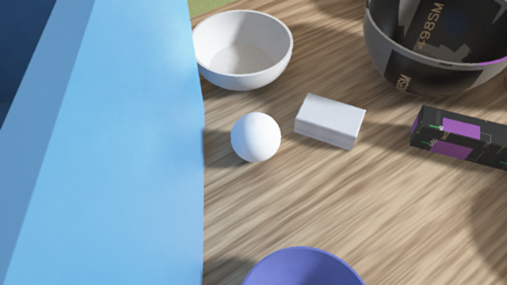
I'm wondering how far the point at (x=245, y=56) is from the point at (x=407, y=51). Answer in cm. 16 centimeters
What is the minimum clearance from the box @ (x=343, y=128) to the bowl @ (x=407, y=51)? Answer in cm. 4 centimeters
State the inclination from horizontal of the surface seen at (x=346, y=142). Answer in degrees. 90°
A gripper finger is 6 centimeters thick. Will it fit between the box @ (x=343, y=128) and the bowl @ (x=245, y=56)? no
